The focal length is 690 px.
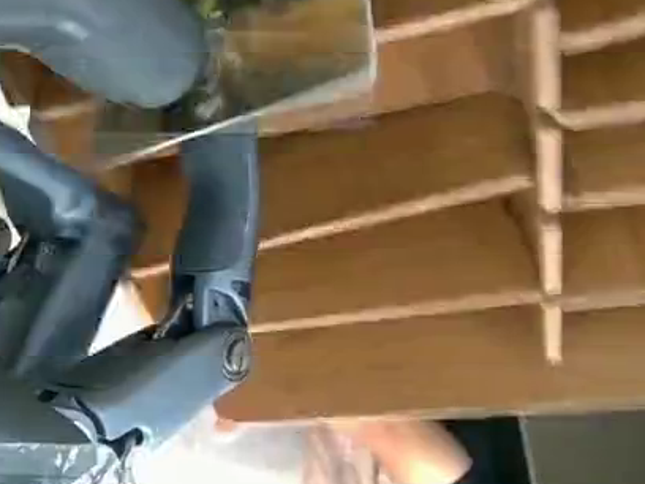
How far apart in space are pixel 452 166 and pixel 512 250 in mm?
35

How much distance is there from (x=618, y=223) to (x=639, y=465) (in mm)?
89

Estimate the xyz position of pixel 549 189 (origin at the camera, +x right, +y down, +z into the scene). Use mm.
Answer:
(44, -11, 147)

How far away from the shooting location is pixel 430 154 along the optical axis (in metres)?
0.156

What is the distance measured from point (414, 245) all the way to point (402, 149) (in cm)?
3.3

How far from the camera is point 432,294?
177 millimetres

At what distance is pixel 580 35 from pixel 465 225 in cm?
6.6

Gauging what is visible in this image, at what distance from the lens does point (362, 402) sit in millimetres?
198

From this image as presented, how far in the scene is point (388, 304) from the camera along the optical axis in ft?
0.586

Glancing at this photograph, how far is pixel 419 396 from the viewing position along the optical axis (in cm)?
19.7

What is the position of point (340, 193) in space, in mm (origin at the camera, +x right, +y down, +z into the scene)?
(4, -11, 158)

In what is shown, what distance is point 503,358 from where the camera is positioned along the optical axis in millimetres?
197

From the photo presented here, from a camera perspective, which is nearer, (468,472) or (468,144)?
(468,144)

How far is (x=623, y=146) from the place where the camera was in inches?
6.22

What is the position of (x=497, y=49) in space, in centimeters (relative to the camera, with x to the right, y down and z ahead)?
(3.6, -4.1, 15.2)

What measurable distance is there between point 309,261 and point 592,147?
2.83 inches

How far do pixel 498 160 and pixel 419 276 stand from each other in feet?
0.131

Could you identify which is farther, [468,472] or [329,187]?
[468,472]

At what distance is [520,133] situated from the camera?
0.153 meters

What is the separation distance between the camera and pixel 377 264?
0.183m
